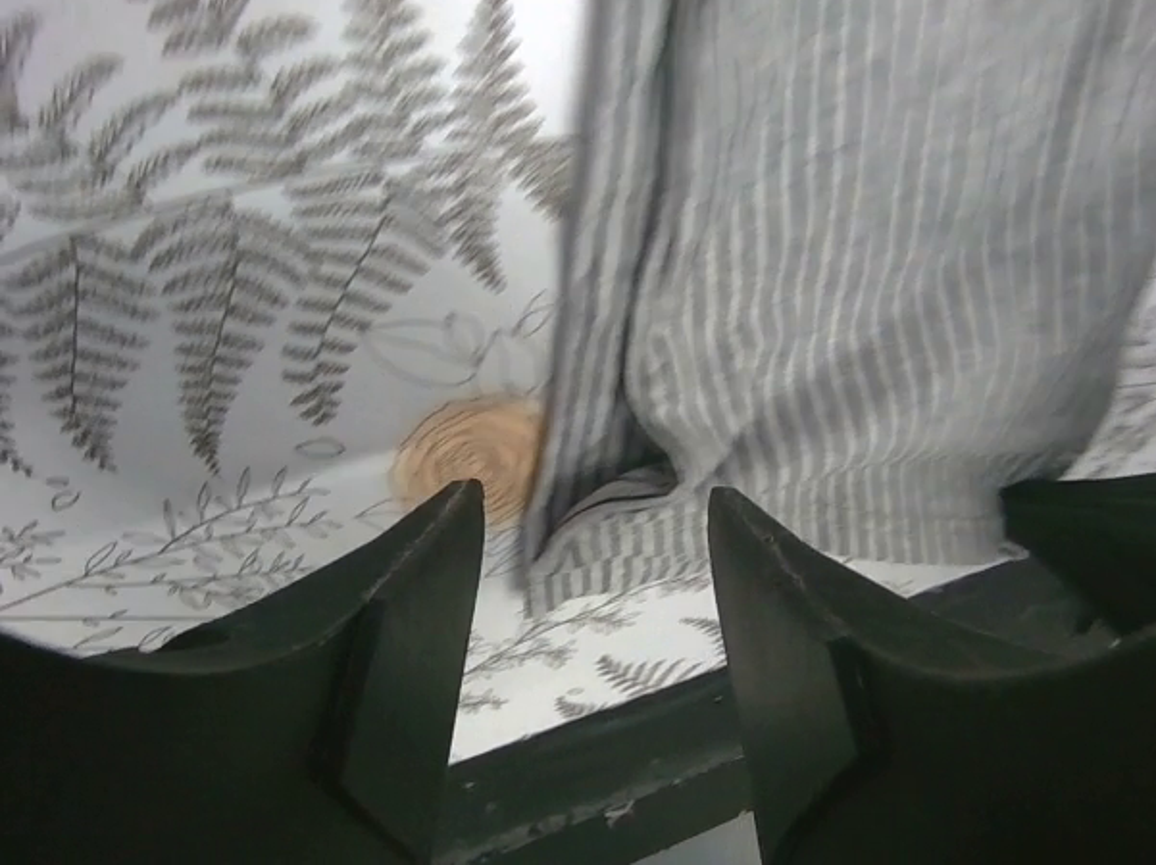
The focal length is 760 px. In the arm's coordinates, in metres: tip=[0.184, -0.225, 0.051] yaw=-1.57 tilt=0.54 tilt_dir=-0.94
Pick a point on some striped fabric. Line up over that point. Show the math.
Striped fabric: pixel (881, 172)
Where the gripper would land: (532, 418)
Error right in the image ≈ 0.086 m
Error up in the image ≈ 0.049 m
Image right, in the arm's axes = (cos(yaw), sin(yaw)) = (cos(-1.57), sin(-1.57)) = (0.001, -1.000)
Image up, in the arm's axes = (-sin(yaw), cos(yaw)) = (1.000, 0.001)
Move = error right × image right + error up × image up = 0.086 × (0.001, -1.000) + 0.049 × (1.000, 0.001) = (0.049, -0.086) m
New position = tip + move = (0.184, -0.225) + (0.049, -0.086) = (0.233, -0.311) m
Length of the move = √(0.049² + (-0.086)²) = 0.099 m
Lined up before moving (within 0.02 m)? 0.099 ≥ 0.02, so no
